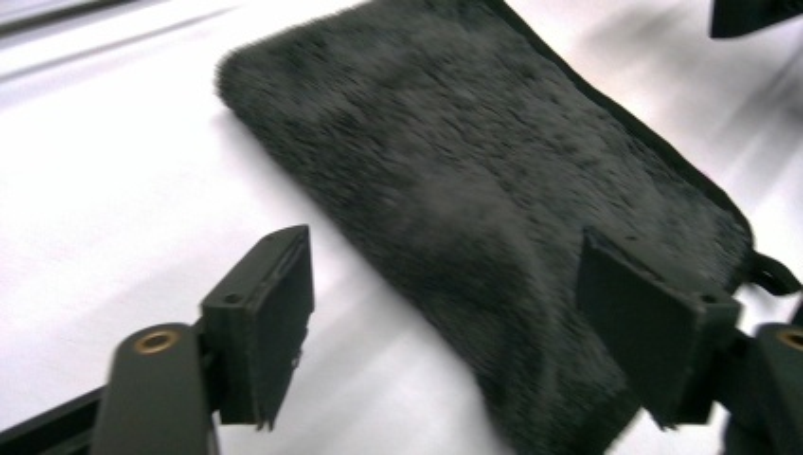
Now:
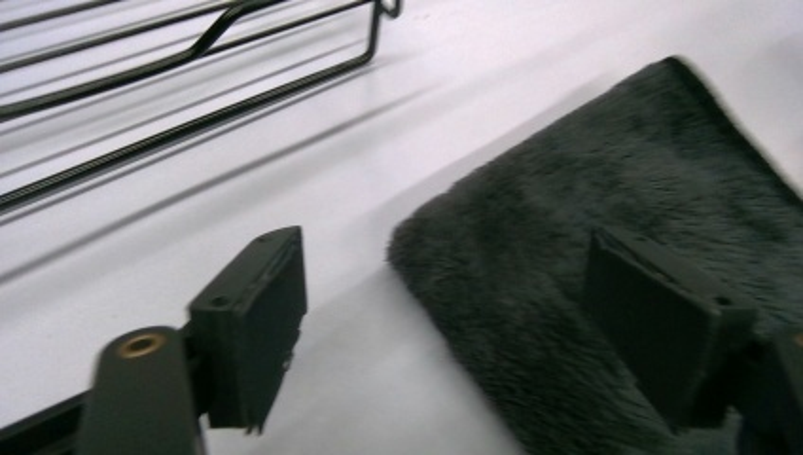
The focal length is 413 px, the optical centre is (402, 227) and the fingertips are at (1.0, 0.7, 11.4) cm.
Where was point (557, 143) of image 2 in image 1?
[360, 15]
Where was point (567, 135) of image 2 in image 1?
[369, 11]
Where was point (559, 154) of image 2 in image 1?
[361, 22]
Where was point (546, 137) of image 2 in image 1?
[349, 11]
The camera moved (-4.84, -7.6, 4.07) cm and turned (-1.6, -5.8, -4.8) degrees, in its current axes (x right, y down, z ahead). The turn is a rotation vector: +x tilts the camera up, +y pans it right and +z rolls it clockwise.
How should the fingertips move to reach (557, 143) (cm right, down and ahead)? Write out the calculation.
Same point in image 1: (360, 15)
Lens distortion: small
With the camera's turn undone = (360, 15) rotated by (1.6, 5.8, 4.8) degrees = (420, 0)
Shift in y = 0 − 143 = -143 px
Pixels from centre = 0 − 227 = -227 px
Depth = (focal length × move down − pixels from centre × move ahead) / shift = (413 × (-7.6) − (-227) × 4.07) / (-143) = (-3138.8 − (-923.89)) / (-143) = -2214.91 / (-143) = 15.5 cm
Right of the camera = (x − centre x) × depth / focal length = (557 − 402) × 15.5 / 413 = 5.8 cm
Down from the camera = (y − centre y) × depth / focal length = (143 − 227) × 15.5 / 413 = -3.2 cm
Offset = (right, down, depth) − fingertips = (5.8, -3.2, 15.5) − (1.0, 0.7, 11.4) = (4.8, -3.9, 4.1) cm
If I closed now, would that point be between the fingertips? no
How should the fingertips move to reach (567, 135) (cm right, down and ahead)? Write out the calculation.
Same point in image 1: (369, 11)
Lens distortion: small
With the camera's turn undone = (369, 11) rotated by (1.6, 5.8, 4.8) degrees = (430, -4)
Shift in y = -4 − 135 = -139 px
Pixels from centre = -4 − 227 = -231 px
Depth = (focal length × move down − pixels from centre × move ahead) / shift = (413 × (-7.6) − (-231) × 4.07) / (-139) = (-3138.8 − (-940.17)) / (-139) = -2198.63 / (-139) = 15.8 cm
Right of the camera = (x − centre x) × depth / focal length = (567 − 402) × 15.8 / 413 = 6.3 cm
Down from the camera = (y − centre y) × depth / focal length = (135 − 227) × 15.8 / 413 = -3.5 cm
Offset = (right, down, depth) − fingertips = (6.3, -3.5, 15.8) − (1.0, 0.7, 11.4) = (5.3, -4.2, 4.4) cm
If I closed now, would that point be between the fingertips? no
